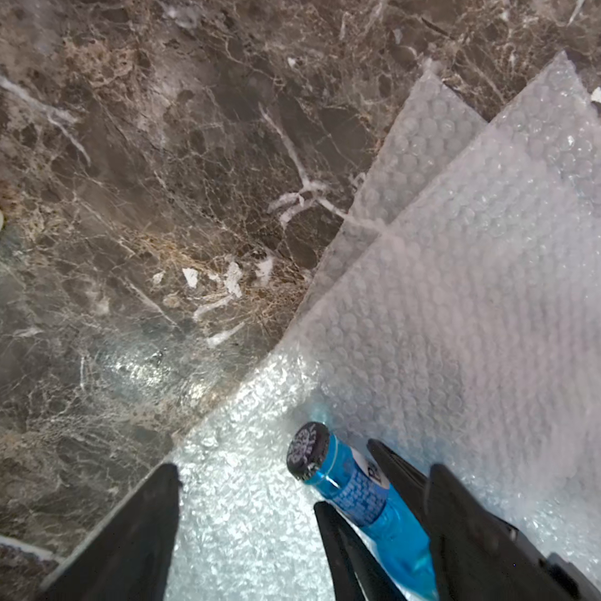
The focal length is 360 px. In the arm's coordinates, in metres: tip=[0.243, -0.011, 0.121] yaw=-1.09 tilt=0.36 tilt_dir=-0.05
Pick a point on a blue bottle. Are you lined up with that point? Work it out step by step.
Blue bottle: pixel (328, 465)
Spot straight below the gripper: (263, 342)
Gap right in the picture ≈ 0.026 m
Gap up in the picture ≈ -0.047 m
Picture right, in the arm's axes = (cos(yaw), sin(yaw)) = (cos(-1.09), sin(-1.09)) = (0.462, -0.887)
Picture up, in the arm's axes = (-sin(yaw), cos(yaw)) = (0.887, 0.462)
Move = gap right × picture right + gap up × picture up = 0.026 × (0.462, -0.887) + (-0.047) × (0.887, 0.462) = (-0.030, -0.045) m
New position = tip + move = (0.243, -0.011) + (-0.030, -0.045) = (0.213, -0.056) m
Distance to move = √((-0.030)² + (-0.045)²) = 0.054 m
Lined up (within 0.02 m)? 0.054 ≥ 0.02, so no
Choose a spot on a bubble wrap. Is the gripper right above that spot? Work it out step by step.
Bubble wrap: pixel (513, 340)
Spot straight below the gripper: (263, 342)
Gap right in the picture ≈ 0.160 m
Gap up in the picture ≈ -0.009 m
Picture right, in the arm's axes = (cos(yaw), sin(yaw)) = (cos(-1.09), sin(-1.09)) = (0.462, -0.887)
Picture up, in the arm's axes = (-sin(yaw), cos(yaw)) = (0.887, 0.462)
Move = gap right × picture right + gap up × picture up = 0.160 × (0.462, -0.887) + (-0.009) × (0.887, 0.462) = (0.066, -0.146) m
New position = tip + move = (0.243, -0.011) + (0.066, -0.146) = (0.309, -0.157) m
Distance to move = √(0.066² + (-0.146)²) = 0.160 m
Lined up (within 0.02 m)? 0.160 ≥ 0.02, so no
